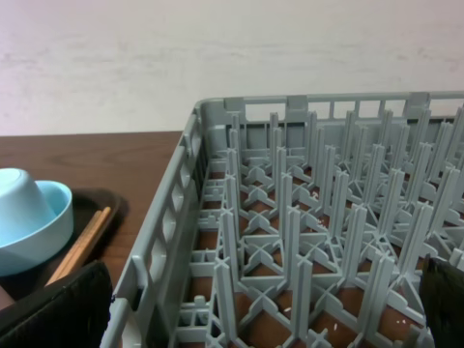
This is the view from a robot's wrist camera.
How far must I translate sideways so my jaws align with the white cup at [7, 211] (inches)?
left by 9.2
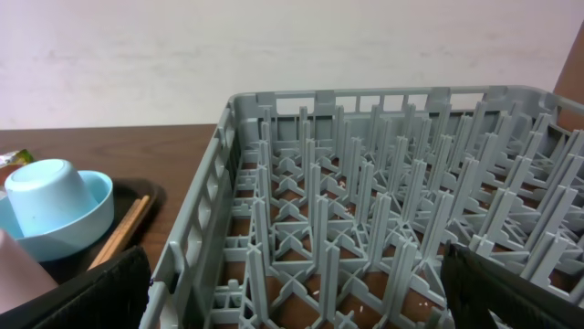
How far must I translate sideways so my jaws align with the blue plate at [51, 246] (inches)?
left by 9.4
